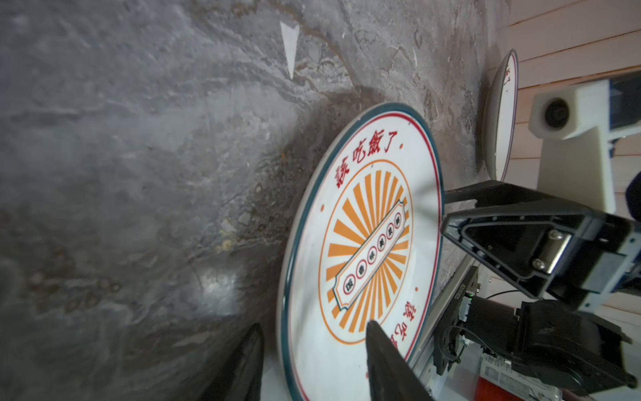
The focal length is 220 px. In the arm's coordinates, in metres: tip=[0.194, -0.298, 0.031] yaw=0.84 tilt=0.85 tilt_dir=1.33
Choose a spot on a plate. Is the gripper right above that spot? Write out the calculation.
Plate: at (364, 245)
Where the gripper would land: (305, 325)
Error right in the image ≈ 0.054 m
Error up in the image ≈ 0.023 m
Image right, in the arm's axes = (cos(yaw), sin(yaw)) = (cos(0.84), sin(0.84)) = (0.667, 0.745)
Image up, in the arm's axes = (-sin(yaw), cos(yaw)) = (-0.745, 0.667)
Move = error right × image right + error up × image up = 0.054 × (0.667, 0.745) + 0.023 × (-0.745, 0.667) = (0.019, 0.056) m
Goal = tip + move = (0.194, -0.298) + (0.019, 0.056) = (0.213, -0.242) m
Distance to move = √(0.019² + 0.056²) = 0.059 m
Lined up (within 0.02 m)? 0.059 ≥ 0.02, so no
